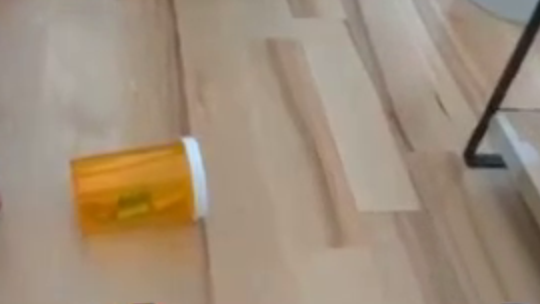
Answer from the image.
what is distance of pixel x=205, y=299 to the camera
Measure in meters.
approx. 0.329 meters

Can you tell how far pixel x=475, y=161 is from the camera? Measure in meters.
approx. 0.434 meters

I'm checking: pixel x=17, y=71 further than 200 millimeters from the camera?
yes

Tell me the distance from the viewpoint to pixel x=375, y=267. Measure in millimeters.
approx. 360 millimeters

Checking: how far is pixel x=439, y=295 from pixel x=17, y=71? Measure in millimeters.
approx. 304 millimeters

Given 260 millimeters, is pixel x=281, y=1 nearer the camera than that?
no

